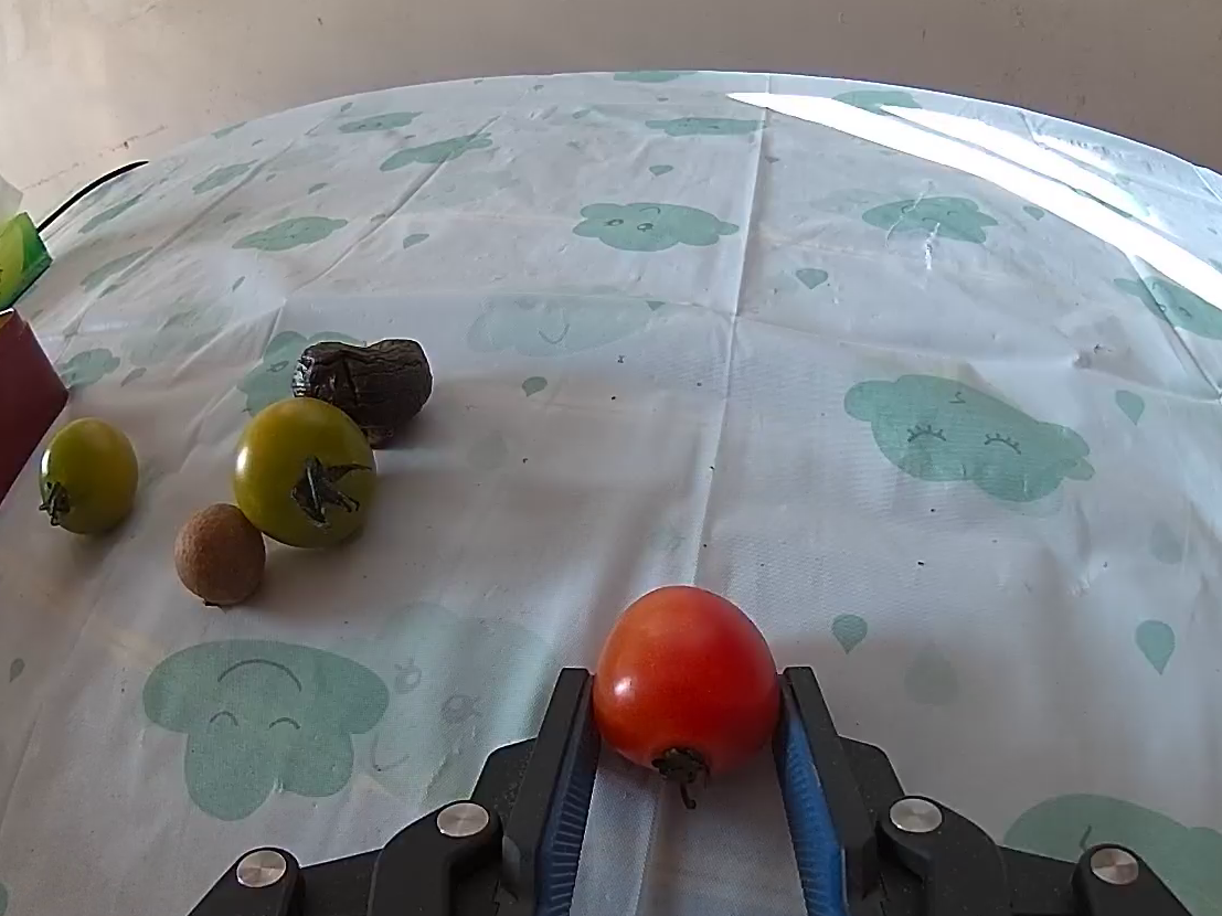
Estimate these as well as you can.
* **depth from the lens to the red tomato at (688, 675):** 103 millimetres
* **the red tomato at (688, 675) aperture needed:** 32 millimetres
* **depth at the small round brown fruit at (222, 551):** 132 millimetres
